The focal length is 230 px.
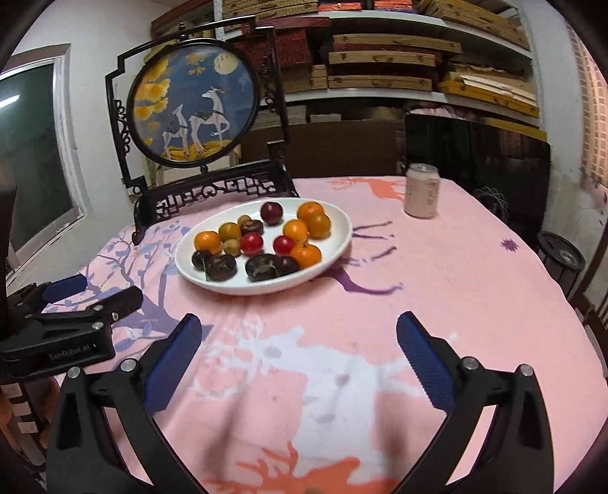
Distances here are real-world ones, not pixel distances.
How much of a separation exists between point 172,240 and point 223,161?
3.062ft

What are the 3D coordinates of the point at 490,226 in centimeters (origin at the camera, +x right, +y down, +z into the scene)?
(34.6, -3.9, 32.2)

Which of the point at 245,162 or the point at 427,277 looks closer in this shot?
the point at 427,277

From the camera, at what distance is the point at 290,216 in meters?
0.41

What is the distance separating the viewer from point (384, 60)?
79.4 cm

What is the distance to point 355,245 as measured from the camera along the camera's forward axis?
0.33 metres

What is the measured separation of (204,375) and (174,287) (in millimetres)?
154

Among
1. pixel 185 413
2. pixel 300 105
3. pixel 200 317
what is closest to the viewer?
pixel 185 413

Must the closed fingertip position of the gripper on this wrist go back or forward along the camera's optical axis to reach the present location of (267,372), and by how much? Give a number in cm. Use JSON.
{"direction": "forward", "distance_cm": 4.9}

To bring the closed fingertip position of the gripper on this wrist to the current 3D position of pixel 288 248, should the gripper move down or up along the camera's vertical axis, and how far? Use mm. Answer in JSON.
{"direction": "up", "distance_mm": 36}

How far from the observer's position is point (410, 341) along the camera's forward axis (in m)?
0.09

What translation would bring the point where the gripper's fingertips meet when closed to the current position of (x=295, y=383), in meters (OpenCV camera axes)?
(-0.006, 0.073, 0.039)

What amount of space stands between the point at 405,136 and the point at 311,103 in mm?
522

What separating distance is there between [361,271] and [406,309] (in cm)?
7.9

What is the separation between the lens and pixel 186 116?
0.40 metres

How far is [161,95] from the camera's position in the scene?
0.36m

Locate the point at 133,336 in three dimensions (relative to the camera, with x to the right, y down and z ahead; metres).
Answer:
(-0.197, 0.105, 0.211)

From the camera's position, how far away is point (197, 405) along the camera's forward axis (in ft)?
0.49

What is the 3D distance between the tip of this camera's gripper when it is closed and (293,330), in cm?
9.7

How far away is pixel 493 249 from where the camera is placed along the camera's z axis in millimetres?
269

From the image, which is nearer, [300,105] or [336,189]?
[336,189]

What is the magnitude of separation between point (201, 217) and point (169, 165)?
5.68 inches

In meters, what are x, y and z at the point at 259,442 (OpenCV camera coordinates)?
(-0.029, 0.140, 0.124)

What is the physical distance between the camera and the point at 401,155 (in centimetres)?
102.3

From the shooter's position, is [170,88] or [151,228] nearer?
[170,88]

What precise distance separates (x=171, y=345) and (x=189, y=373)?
0.13m

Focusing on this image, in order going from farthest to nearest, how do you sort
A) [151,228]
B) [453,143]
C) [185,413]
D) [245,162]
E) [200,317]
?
[245,162]
[453,143]
[151,228]
[200,317]
[185,413]
